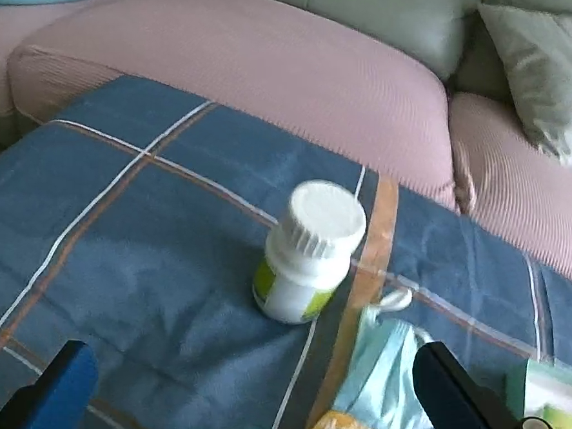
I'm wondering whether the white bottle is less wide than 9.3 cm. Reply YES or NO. YES
